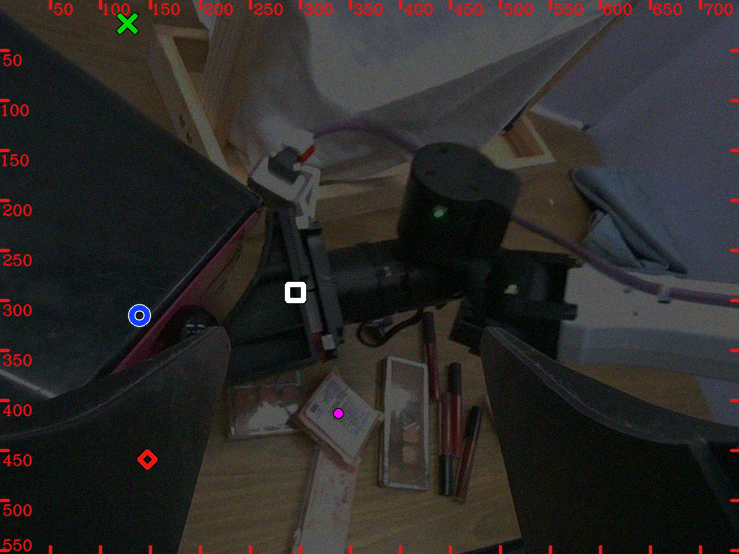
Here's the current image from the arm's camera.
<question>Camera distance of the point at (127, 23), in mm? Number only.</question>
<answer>522</answer>
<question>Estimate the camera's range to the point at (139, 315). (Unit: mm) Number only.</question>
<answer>213</answer>
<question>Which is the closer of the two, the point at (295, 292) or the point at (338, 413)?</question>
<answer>point at (295, 292)</answer>
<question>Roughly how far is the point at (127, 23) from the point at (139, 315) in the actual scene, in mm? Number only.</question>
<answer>478</answer>
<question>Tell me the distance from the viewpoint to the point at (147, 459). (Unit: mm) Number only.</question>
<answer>98</answer>
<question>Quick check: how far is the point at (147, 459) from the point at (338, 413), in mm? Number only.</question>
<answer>323</answer>
